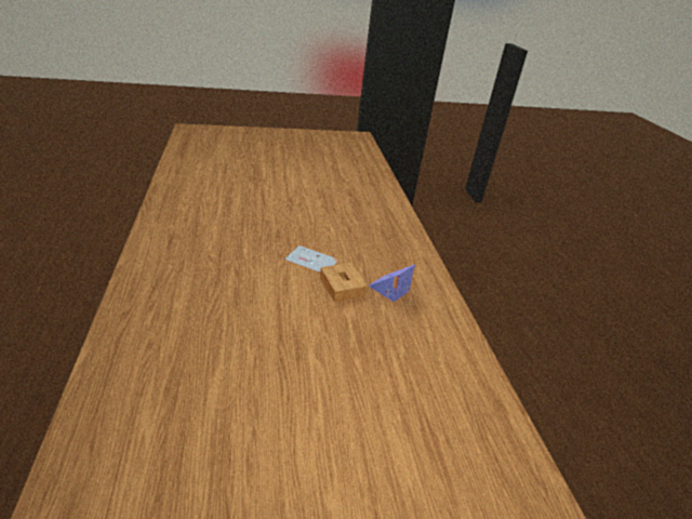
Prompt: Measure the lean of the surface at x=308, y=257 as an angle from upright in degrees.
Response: 90 degrees

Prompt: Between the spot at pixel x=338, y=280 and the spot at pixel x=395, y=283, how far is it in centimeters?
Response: 10 centimeters

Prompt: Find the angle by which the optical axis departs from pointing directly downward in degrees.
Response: 55 degrees

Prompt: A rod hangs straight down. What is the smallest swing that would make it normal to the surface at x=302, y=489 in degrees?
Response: 0 degrees

